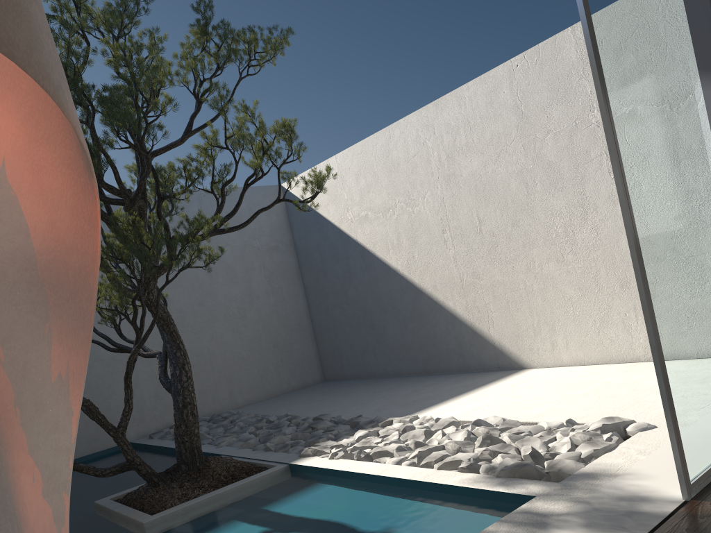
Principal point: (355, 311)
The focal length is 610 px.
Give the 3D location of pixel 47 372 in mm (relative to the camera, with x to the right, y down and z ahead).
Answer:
(-164, 33, 328)

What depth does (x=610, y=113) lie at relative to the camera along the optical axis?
2.23 metres

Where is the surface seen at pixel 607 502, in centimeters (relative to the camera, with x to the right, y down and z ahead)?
(97, 74, 238)

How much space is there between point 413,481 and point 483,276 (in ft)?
10.6

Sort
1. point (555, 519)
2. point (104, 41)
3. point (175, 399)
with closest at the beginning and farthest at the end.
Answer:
point (555, 519) → point (104, 41) → point (175, 399)

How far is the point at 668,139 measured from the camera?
2.53 metres

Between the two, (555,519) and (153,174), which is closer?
(555,519)

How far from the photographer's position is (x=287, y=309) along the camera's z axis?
8.21m

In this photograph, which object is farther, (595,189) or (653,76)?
(595,189)

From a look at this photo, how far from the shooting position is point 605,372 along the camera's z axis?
4856 mm

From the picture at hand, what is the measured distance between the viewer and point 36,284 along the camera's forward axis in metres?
0.32

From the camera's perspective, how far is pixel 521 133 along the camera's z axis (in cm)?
543

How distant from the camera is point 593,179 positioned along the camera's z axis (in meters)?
5.00

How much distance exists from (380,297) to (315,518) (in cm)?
437

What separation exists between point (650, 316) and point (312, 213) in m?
6.09

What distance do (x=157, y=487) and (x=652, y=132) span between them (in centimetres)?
344

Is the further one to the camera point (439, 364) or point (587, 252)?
point (439, 364)

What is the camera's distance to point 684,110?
2.66 meters

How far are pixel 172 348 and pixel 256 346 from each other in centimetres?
367

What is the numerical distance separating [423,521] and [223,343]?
5248 mm

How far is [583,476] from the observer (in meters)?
2.71

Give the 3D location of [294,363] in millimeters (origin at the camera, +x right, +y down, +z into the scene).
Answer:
(-809, 696, 8173)

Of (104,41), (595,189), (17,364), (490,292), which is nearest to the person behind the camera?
(17,364)
